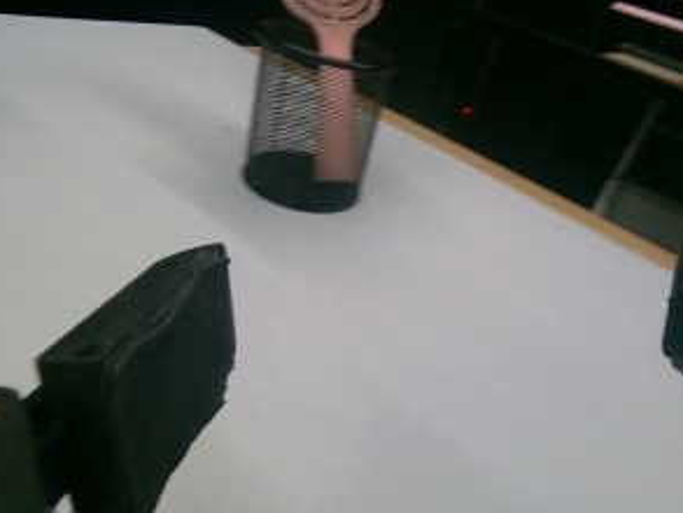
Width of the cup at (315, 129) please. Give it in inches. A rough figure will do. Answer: About 3 in, judging by the image.
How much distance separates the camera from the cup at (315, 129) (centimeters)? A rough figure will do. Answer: Depth: 30 cm.
